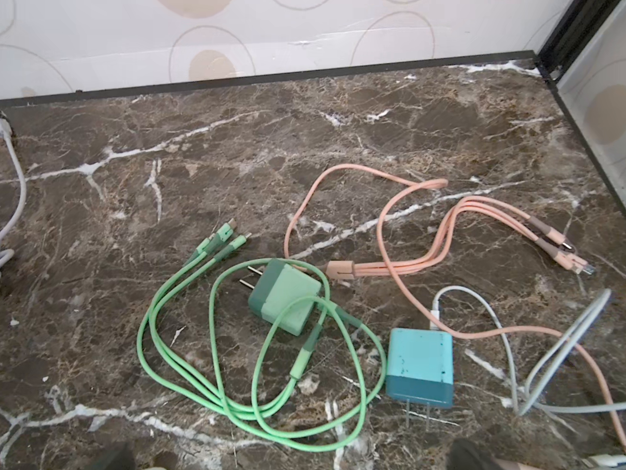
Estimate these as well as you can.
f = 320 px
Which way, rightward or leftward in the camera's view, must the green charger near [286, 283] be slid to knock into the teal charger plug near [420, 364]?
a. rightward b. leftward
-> a.
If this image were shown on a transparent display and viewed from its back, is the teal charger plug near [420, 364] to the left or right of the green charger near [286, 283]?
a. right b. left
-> b.
